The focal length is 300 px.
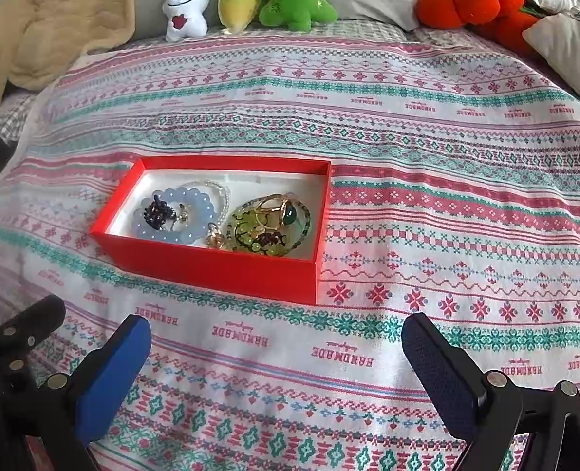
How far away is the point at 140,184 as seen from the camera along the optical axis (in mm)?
254

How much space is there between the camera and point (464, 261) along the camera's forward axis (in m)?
0.219

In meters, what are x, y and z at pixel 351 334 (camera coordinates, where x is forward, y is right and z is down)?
(0.197, 0.043, 0.068)

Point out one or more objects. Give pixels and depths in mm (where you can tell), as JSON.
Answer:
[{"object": "green-stoned ring", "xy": [271, 222]}, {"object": "pale blue bead bracelet", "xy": [179, 215]}, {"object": "red box", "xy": [218, 268], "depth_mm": 200}]

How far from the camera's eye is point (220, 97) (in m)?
0.386

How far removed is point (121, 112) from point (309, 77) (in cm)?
30.8

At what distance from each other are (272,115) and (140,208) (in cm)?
19.9

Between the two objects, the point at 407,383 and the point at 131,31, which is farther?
the point at 131,31

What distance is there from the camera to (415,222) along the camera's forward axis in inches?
9.60

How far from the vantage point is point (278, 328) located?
0.668 feet

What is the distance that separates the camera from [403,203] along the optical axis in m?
0.257

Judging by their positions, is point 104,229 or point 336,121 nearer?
point 104,229

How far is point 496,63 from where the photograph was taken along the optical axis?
1.000 ft

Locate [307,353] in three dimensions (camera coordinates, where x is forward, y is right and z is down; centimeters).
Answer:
(19.2, 1.2, 8.0)

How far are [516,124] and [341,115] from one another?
24.1 cm

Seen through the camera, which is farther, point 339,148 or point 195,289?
point 339,148

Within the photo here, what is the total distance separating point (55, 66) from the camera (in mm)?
608

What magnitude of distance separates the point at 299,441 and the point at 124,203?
23.5cm
